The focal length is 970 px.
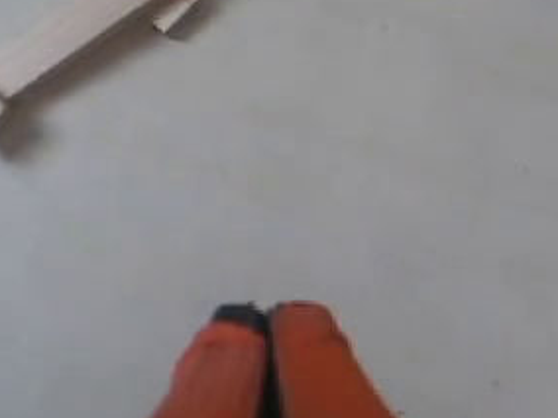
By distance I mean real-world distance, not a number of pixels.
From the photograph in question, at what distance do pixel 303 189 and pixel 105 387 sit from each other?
8.9 centimetres

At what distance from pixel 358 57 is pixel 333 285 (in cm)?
7.8

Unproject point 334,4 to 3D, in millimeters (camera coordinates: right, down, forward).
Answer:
(20, -71, 332)

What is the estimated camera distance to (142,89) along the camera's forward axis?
33.3 cm

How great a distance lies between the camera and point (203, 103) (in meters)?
0.33

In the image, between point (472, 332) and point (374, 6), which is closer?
point (472, 332)

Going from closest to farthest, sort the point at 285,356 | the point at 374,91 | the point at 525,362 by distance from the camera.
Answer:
the point at 285,356 → the point at 525,362 → the point at 374,91

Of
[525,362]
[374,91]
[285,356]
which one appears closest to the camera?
[285,356]

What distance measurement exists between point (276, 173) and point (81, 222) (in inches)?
2.65

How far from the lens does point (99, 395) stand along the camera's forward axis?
0.31 meters

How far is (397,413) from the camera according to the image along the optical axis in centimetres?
30.4

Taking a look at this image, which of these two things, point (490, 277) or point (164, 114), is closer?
point (490, 277)

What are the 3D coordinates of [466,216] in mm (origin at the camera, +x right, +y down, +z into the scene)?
(60, 2, 314)

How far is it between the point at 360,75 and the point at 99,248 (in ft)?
0.34

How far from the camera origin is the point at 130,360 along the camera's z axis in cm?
31.5

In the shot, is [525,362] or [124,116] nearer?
[525,362]

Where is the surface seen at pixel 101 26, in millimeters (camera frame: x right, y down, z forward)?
(-61, -62, 326)

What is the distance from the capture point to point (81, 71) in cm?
33.7

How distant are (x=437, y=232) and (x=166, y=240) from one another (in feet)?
0.29

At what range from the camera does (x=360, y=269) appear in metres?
0.31

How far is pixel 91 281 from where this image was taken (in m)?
0.32

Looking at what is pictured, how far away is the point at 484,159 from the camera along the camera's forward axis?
31.7 cm

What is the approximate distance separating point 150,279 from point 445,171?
10.3 cm
